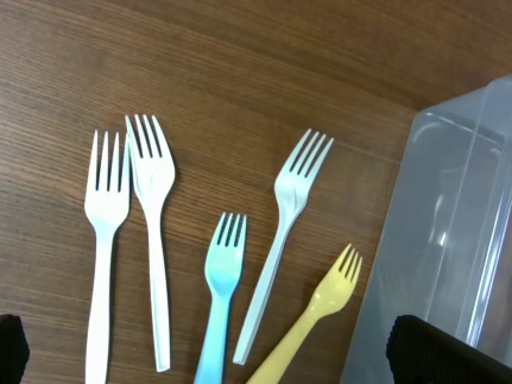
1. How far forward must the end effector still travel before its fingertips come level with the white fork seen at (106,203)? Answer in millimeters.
Something like 145mm.
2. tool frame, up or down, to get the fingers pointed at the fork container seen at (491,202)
Move the gripper down.
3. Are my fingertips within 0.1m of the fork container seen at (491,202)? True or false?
false
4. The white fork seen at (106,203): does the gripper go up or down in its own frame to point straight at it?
The gripper should go down.
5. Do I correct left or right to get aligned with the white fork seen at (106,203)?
The white fork seen at (106,203)? left.
